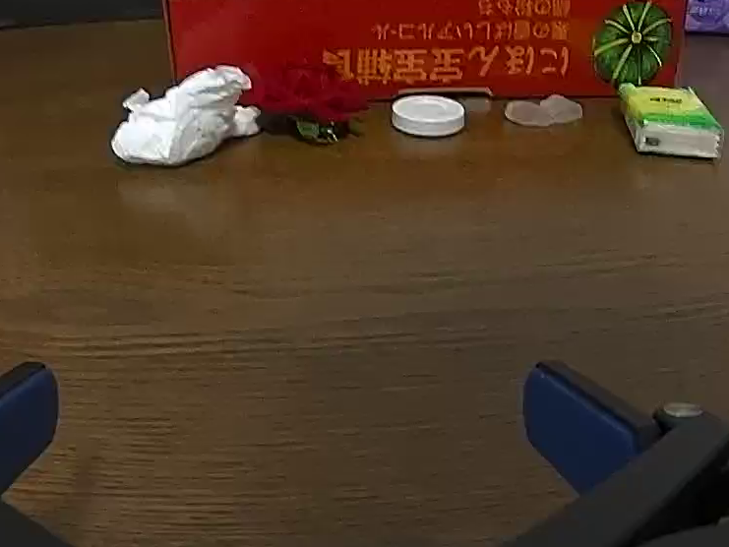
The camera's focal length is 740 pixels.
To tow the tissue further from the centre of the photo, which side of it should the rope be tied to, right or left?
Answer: left
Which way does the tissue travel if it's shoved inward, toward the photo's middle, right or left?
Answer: right
